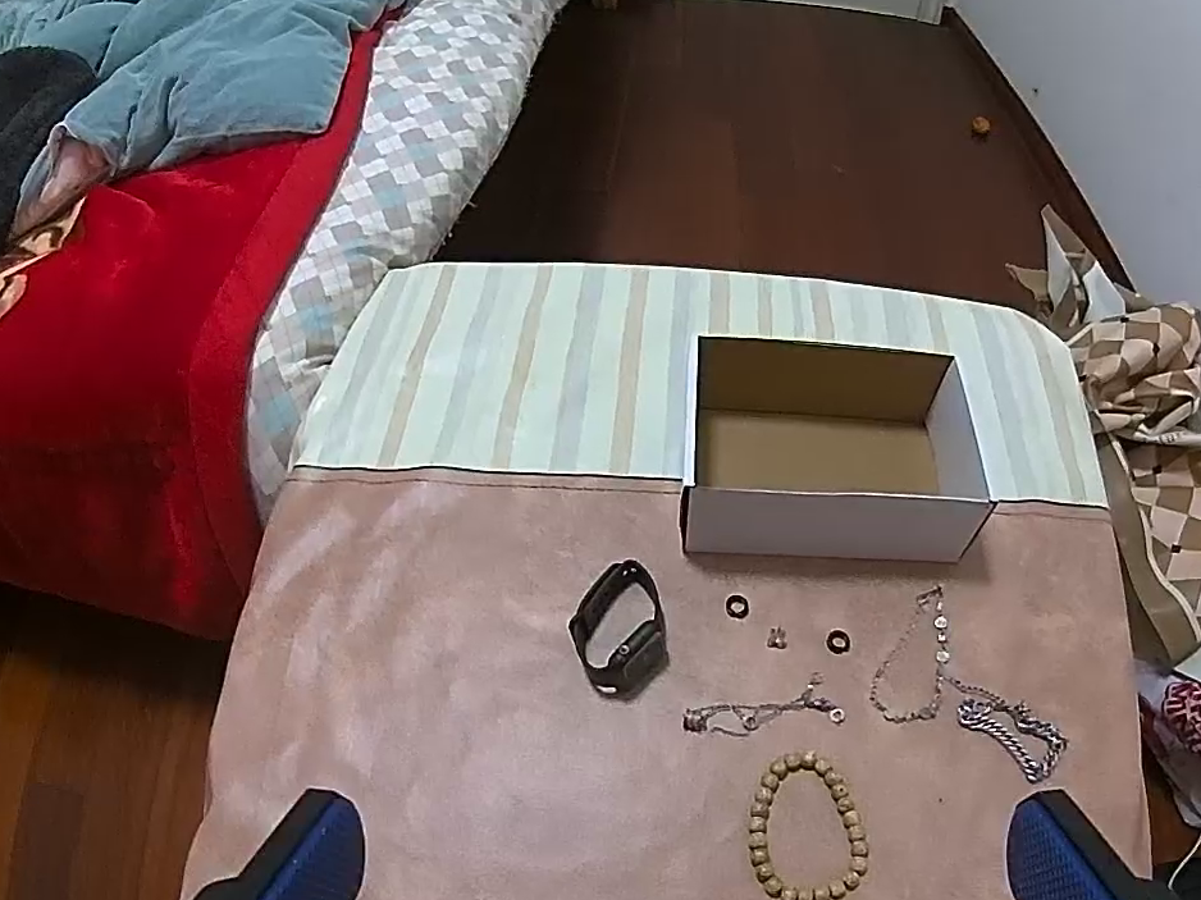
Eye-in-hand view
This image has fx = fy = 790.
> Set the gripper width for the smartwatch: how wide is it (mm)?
54
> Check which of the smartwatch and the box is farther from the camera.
box
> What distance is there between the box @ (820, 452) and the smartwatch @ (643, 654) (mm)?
189
